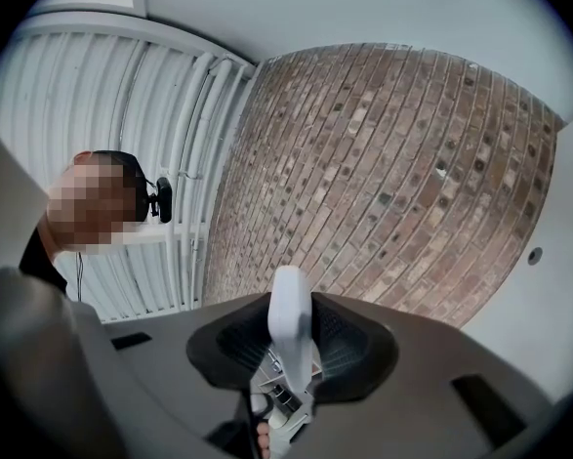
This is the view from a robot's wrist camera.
Prompt: please estimate depth for the remote at pixel (291,329)
(Unit: cm)
Response: The depth is 8.0 centimeters.

Prompt: please estimate depth for point (296,209)
(Unit: cm)
Response: The depth is 69.9 centimeters.

Prompt: please estimate depth for point (370,115)
(Unit: cm)
Response: The depth is 41.9 centimeters.

Prompt: please estimate depth for point (245,270)
(Unit: cm)
Response: The depth is 106.5 centimeters.

Prompt: please estimate depth for point (398,121)
(Unit: cm)
Response: The depth is 35.8 centimeters.

